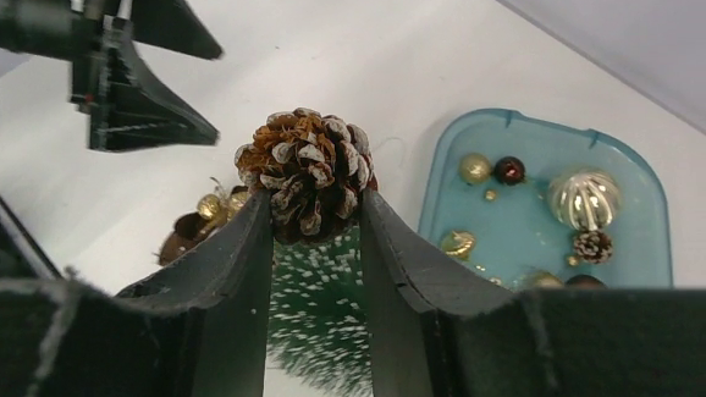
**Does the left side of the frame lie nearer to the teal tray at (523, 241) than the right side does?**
no

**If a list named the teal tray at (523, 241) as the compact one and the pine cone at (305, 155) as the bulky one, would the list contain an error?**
yes

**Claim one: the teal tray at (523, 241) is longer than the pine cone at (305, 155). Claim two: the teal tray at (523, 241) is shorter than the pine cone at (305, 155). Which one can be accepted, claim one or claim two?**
claim one

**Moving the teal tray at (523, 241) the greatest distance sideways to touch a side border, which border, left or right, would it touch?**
left

